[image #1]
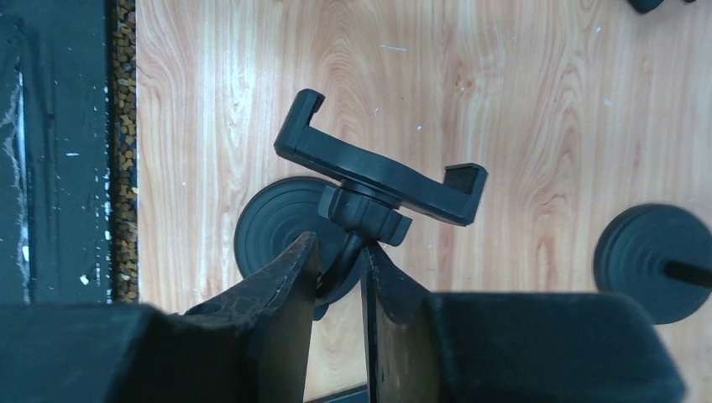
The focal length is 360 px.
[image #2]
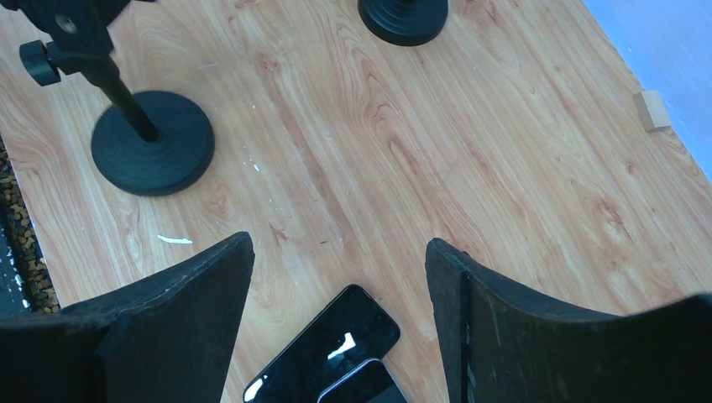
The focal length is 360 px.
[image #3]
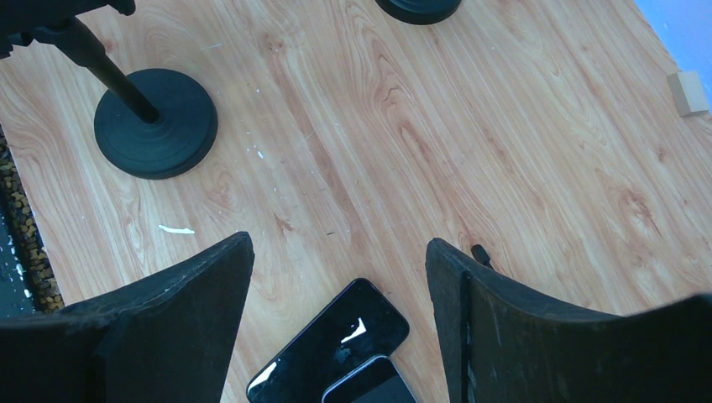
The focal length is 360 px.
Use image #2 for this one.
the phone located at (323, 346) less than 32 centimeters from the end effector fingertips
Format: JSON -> {"value": true}
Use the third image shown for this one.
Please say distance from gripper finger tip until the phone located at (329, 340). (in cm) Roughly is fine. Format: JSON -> {"value_cm": 21}
